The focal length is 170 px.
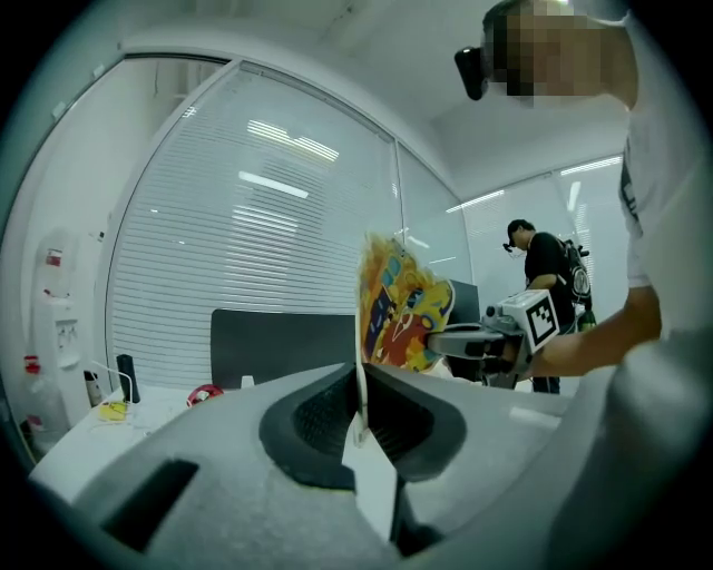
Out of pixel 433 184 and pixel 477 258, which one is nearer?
pixel 433 184

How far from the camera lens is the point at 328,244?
0.676 m

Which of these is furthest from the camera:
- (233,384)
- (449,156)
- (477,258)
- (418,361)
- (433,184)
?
(449,156)

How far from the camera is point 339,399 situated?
0.081m

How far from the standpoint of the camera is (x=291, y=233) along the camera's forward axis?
1.931 feet

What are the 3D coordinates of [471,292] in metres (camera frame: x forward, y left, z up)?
(1.199, -0.931, -0.082)

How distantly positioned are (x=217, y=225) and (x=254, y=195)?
0.172 metres

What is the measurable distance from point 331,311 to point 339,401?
0.576 m

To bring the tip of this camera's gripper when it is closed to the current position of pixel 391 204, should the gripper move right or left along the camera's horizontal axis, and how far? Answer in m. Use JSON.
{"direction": "right", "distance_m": 0.208}

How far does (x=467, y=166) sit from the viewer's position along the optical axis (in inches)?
68.80

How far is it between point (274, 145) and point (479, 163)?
7.927 ft

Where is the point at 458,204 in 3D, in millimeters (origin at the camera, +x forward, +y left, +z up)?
(1843, -1304, 996)

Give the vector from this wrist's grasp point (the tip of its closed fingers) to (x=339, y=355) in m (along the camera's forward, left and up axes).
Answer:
(0.497, 0.073, -0.228)

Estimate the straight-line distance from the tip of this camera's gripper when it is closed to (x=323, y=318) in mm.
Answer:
500

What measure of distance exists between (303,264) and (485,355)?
1.920 ft

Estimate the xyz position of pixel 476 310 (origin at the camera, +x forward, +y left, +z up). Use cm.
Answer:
(121.5, -99.6, -23.4)

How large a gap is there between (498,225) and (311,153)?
2.027 metres

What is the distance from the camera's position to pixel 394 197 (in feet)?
3.277

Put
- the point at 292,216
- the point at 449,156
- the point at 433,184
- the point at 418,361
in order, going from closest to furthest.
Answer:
the point at 418,361
the point at 292,216
the point at 433,184
the point at 449,156

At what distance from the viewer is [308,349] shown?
54.1 cm

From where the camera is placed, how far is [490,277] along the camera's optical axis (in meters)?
1.587

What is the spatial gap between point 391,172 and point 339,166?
1.495ft

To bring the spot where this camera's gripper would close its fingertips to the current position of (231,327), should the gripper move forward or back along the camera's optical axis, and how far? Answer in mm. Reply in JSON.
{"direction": "forward", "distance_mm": 300}

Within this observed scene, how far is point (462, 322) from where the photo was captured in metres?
1.044

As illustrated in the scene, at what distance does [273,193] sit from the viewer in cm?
55.8

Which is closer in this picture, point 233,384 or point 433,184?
point 233,384

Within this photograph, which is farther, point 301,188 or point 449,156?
point 449,156
